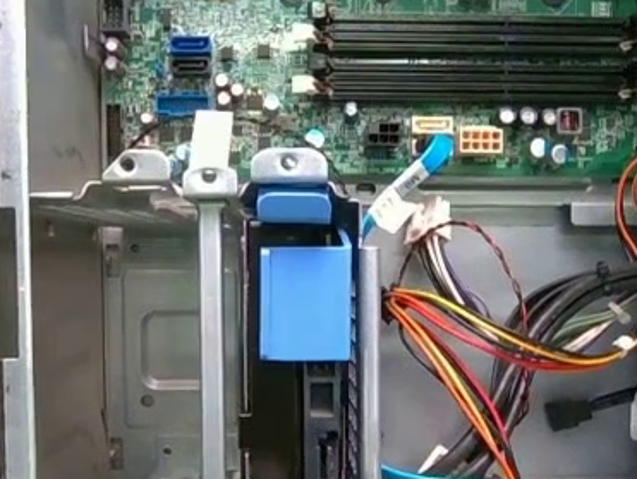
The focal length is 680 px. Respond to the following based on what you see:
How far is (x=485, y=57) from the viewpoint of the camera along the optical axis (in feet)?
0.98

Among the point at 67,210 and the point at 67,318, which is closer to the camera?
the point at 67,210

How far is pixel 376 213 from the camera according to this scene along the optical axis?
0.816 ft

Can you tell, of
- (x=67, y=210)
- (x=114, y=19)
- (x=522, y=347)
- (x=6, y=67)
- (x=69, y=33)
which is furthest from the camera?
(x=114, y=19)

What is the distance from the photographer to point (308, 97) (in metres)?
0.30

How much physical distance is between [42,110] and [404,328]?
5.88 inches

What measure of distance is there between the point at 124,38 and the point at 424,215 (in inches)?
5.90

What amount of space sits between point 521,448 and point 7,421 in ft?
0.81

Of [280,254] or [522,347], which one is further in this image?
[522,347]

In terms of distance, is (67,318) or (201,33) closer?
(67,318)

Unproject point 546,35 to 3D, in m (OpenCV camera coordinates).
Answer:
(0.098, -0.088, 0.299)

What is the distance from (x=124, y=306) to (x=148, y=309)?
1.1 cm

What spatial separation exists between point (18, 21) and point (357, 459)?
4.94 inches

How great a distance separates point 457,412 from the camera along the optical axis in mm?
312

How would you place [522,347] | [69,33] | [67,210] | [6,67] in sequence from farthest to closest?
[69,33] → [522,347] → [67,210] → [6,67]

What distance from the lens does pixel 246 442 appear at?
0.16 m

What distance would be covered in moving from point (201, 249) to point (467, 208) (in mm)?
180

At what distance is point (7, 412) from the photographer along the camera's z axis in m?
0.14

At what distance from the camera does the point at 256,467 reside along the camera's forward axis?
15.8 centimetres

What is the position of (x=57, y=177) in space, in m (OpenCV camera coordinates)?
(-0.094, -0.022, 0.244)

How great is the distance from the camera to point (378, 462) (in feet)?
0.55

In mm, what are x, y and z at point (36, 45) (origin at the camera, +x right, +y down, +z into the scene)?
(-94, -65, 228)

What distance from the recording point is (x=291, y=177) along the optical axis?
0.15 meters
